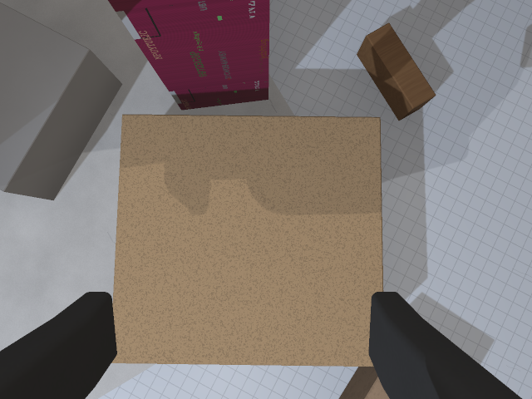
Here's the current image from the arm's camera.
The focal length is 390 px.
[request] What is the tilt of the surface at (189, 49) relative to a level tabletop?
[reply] 90 deg
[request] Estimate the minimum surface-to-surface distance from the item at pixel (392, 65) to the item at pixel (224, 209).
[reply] 3.4 cm
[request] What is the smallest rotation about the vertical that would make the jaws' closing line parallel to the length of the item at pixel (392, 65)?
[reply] 60 deg
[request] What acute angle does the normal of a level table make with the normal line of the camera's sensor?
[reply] 6 deg
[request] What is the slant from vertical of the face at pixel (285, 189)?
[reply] 90 deg
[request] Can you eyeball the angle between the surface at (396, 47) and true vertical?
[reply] 90 deg
